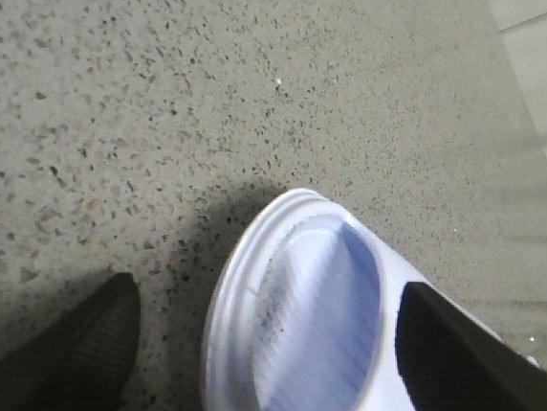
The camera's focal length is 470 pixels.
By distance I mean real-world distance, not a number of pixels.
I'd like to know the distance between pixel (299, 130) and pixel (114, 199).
about 0.096 metres
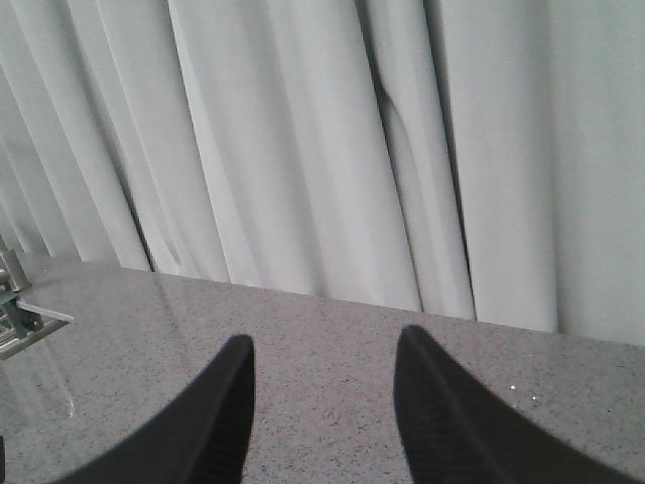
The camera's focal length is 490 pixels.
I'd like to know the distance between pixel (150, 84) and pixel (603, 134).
about 0.630 metres
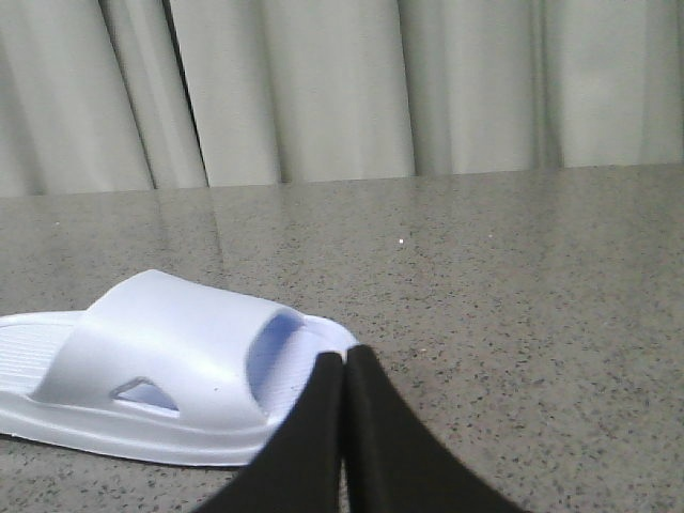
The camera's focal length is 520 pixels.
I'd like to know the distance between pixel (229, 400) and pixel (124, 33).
about 0.565 metres
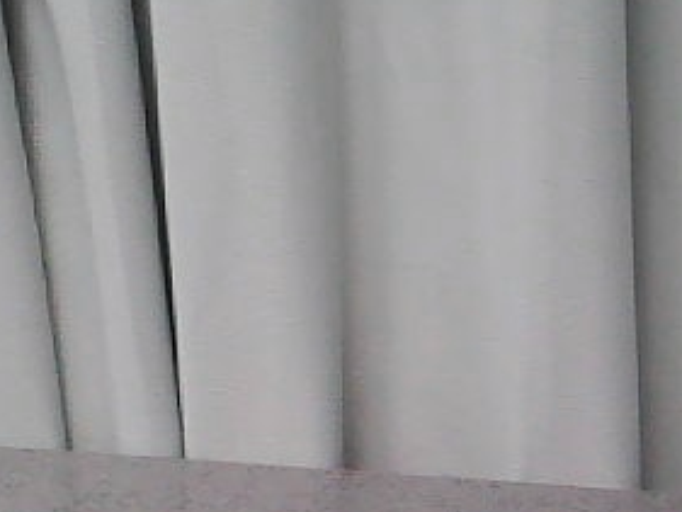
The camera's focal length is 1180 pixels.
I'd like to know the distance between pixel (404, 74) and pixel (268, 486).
about 0.238 metres
